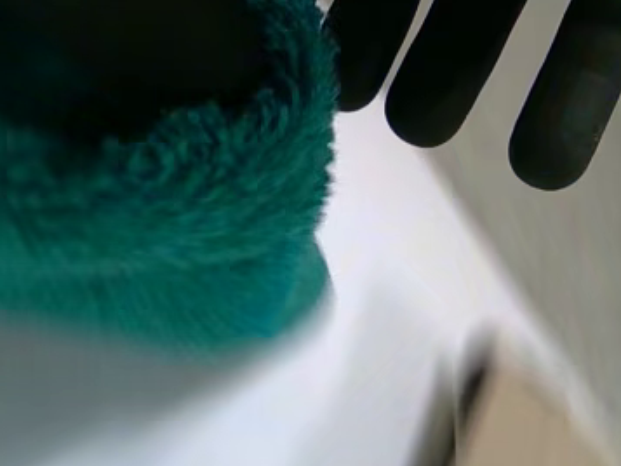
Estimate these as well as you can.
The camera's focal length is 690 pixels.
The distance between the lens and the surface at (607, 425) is 65cm.
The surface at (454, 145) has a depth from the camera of 64cm.
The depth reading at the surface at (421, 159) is 59cm.
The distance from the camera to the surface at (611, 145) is 58cm.
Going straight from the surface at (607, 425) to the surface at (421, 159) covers 31cm.
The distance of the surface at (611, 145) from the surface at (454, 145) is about 14cm.
